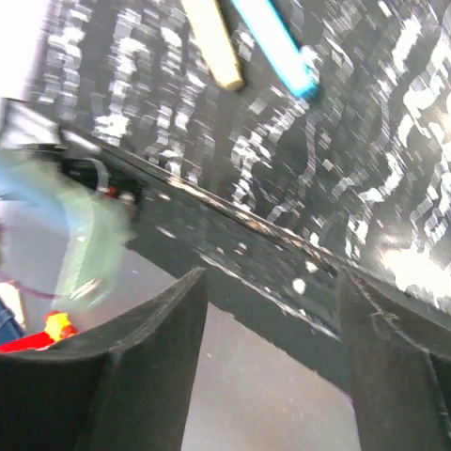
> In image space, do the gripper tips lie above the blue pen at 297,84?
no
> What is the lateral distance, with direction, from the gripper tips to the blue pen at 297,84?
right by 0.024 m
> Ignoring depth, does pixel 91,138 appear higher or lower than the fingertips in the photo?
higher
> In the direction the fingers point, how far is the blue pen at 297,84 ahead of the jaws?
about 0.293 m
